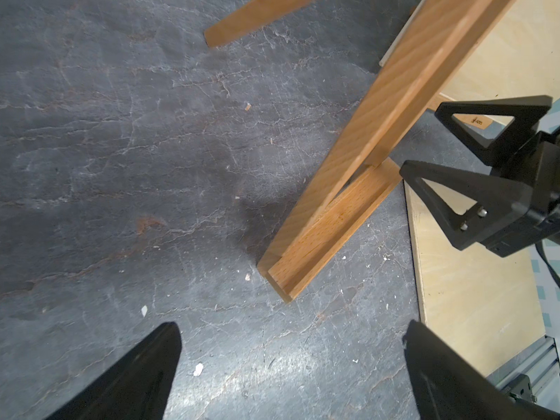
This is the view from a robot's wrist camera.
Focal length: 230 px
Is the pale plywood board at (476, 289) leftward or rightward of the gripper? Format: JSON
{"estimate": "right"}
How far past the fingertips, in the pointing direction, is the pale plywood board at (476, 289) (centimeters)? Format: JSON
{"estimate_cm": 22.6}
